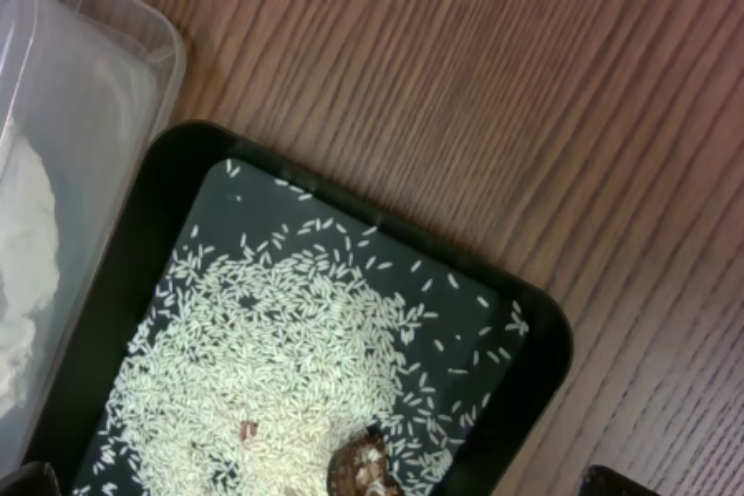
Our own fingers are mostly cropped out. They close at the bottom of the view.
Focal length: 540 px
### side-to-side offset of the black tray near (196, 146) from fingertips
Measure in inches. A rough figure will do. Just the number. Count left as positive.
2

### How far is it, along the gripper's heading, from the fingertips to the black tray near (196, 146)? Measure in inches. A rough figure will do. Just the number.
7

